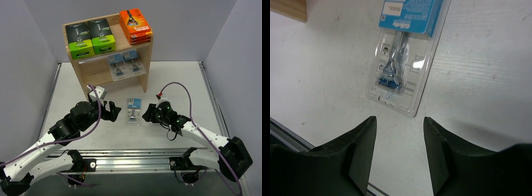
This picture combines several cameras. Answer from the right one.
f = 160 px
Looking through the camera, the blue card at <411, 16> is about 22 cm away.
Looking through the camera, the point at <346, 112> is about 32 cm away.
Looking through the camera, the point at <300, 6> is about 36 cm away.
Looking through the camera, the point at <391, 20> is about 23 cm away.
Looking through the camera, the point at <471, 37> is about 20 cm away.
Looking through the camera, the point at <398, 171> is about 26 cm away.
